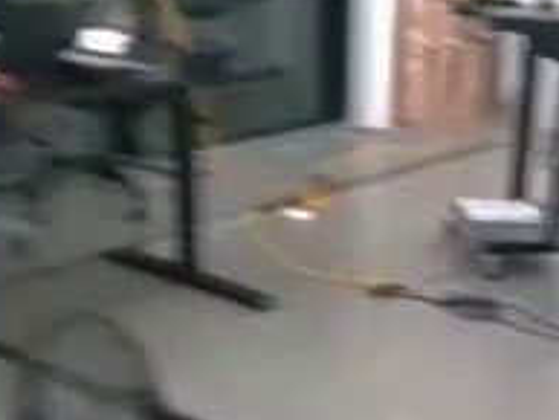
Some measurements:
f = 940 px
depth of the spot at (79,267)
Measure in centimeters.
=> 359.6 centimeters
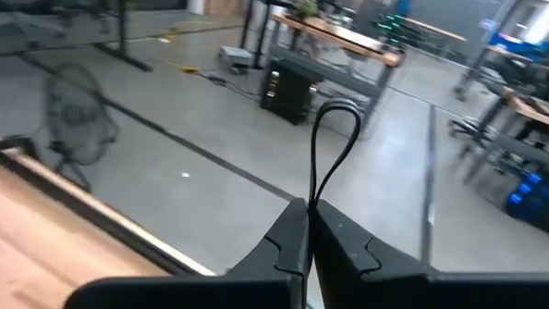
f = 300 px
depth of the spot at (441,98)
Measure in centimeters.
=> 494.7 centimeters
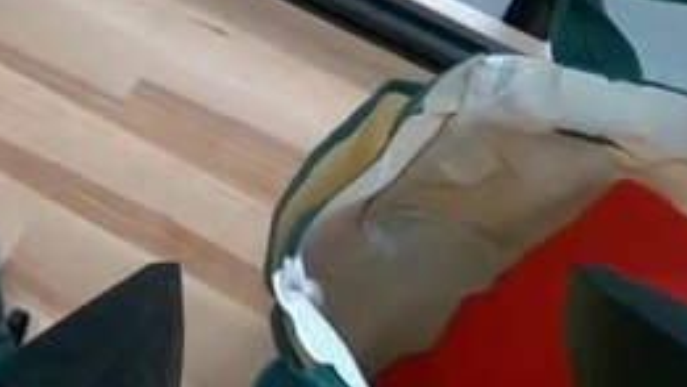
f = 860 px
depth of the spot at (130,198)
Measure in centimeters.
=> 37.3 centimeters
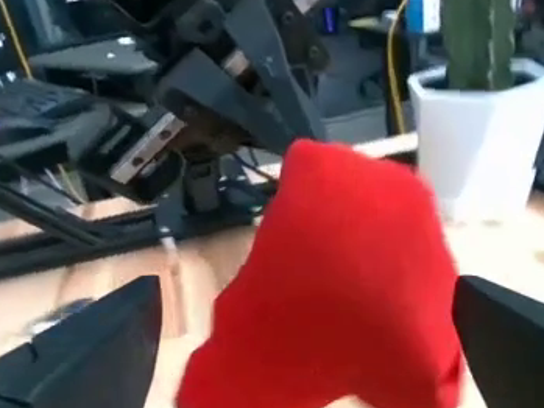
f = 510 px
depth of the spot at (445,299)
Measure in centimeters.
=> 15.4 centimeters
